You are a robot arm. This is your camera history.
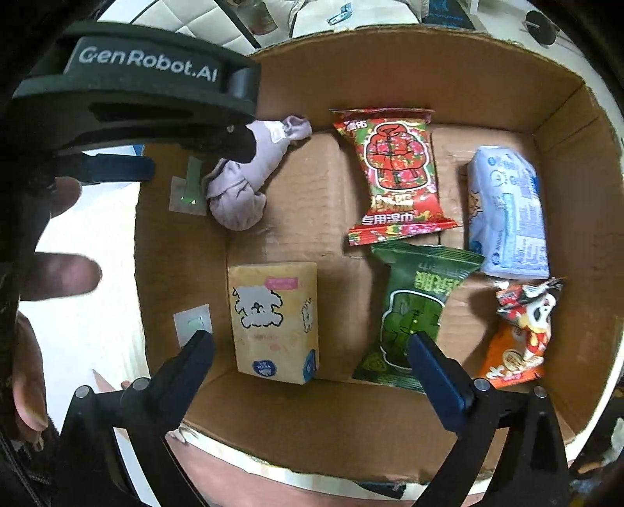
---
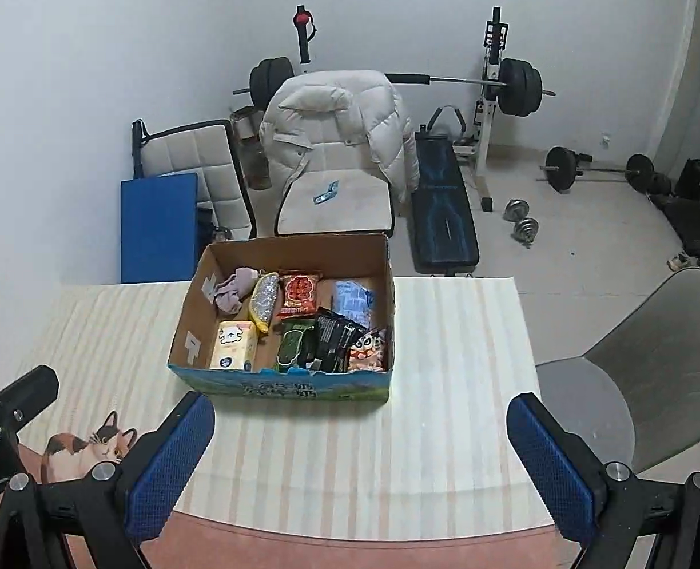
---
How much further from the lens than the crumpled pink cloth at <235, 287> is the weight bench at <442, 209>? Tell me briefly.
94.9 cm, approximately.
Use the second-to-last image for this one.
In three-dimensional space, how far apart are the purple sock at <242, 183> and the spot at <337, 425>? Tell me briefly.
Roughly 18.8 cm.
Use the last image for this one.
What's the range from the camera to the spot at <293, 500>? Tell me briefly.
42.6 cm or so.
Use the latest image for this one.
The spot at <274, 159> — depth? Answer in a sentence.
The spot at <274, 159> sits about 135.4 cm away.
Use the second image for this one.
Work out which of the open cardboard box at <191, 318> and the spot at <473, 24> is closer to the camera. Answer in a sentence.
Pretty sure it's the open cardboard box at <191, 318>.
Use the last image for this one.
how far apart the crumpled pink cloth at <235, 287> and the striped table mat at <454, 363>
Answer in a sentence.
It comes to 39.5 cm.
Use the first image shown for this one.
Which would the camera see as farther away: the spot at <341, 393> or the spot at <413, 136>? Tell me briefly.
the spot at <341, 393>
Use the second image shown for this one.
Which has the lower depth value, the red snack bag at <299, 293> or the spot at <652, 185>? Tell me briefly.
the red snack bag at <299, 293>
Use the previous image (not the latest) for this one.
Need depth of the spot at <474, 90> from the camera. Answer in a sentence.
I'd estimate 10.8 cm.
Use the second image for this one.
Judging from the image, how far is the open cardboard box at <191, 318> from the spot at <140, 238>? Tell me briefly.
About 67.3 cm.
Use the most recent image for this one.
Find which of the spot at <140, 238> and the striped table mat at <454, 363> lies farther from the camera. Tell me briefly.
The spot at <140, 238>, by depth.
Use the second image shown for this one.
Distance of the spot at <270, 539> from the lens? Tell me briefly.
38.8 cm or so.
